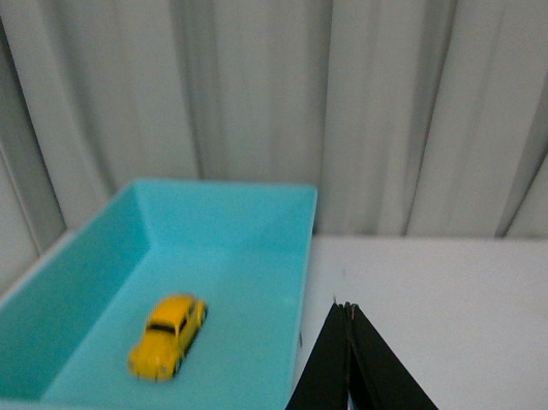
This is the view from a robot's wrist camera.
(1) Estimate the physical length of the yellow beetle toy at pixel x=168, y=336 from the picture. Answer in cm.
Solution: 8.9cm
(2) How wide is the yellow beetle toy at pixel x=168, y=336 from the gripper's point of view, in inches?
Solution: 1.8in
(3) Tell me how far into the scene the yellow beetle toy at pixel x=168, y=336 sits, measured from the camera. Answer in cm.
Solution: 38.7cm
